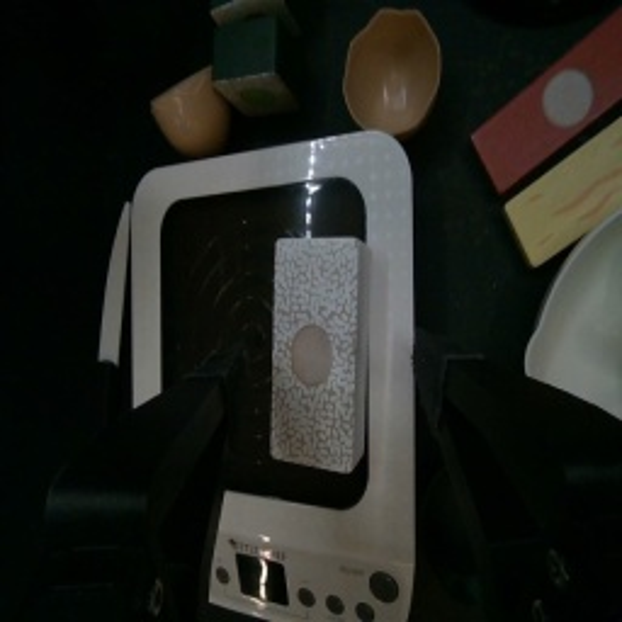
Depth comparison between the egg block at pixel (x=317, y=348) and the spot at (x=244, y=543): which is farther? the spot at (x=244, y=543)
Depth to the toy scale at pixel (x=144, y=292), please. approximately 8.3 in
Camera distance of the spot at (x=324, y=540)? approximately 7.1 in
